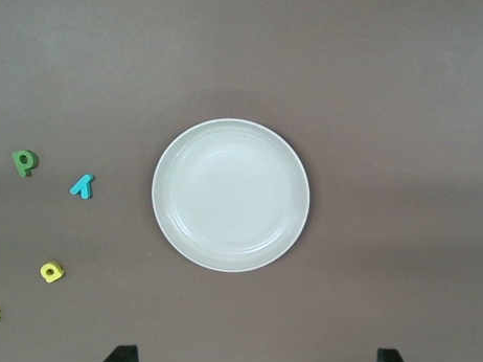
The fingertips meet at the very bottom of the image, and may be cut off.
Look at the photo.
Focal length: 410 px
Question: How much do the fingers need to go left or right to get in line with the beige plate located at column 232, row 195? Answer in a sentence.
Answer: With respect to the gripper tips, the lateral displacement of the beige plate located at column 232, row 195 is 5.8 centimeters left.

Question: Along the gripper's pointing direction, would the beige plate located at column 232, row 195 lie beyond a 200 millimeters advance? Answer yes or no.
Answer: yes

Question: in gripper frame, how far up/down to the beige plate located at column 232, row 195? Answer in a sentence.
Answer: In the end effector's frame, the vertical correction needed to align with the beige plate located at column 232, row 195 is 3.6 centimeters up.

